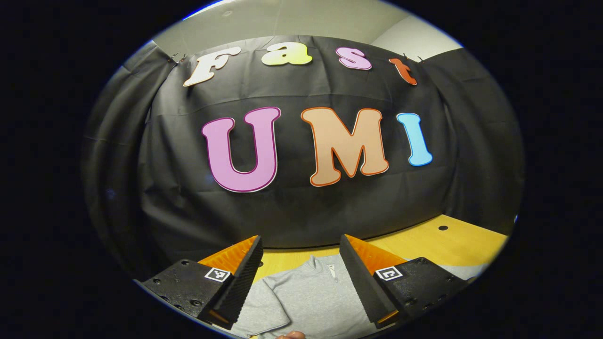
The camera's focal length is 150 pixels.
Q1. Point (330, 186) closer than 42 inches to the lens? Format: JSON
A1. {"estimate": true}

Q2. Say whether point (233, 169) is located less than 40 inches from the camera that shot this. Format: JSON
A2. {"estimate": true}

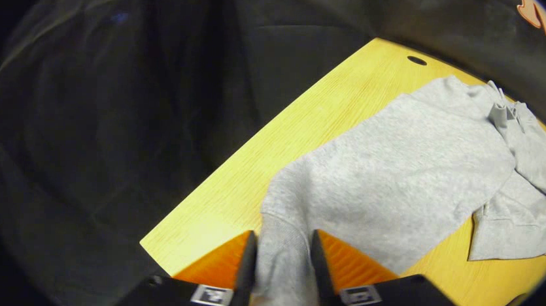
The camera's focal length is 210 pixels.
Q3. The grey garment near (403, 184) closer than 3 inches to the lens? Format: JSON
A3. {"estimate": false}

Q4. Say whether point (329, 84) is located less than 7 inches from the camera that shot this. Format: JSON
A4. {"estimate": false}

